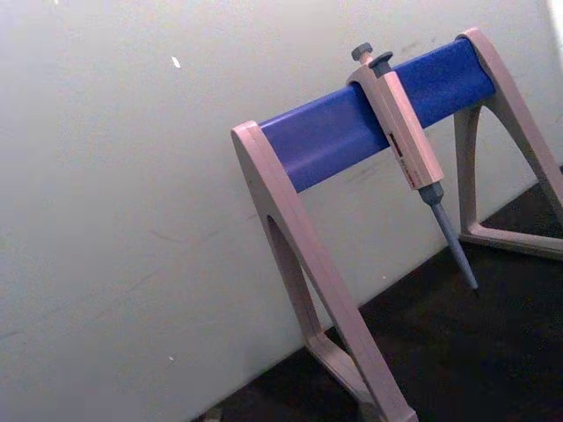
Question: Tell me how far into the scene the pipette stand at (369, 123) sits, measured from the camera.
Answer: 12 in

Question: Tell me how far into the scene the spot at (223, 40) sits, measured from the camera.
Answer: 15 in

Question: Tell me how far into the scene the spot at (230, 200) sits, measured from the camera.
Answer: 16 in

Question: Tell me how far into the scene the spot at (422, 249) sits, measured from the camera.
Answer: 20 in

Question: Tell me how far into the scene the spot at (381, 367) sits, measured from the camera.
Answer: 11 in

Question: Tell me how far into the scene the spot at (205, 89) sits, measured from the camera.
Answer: 15 in

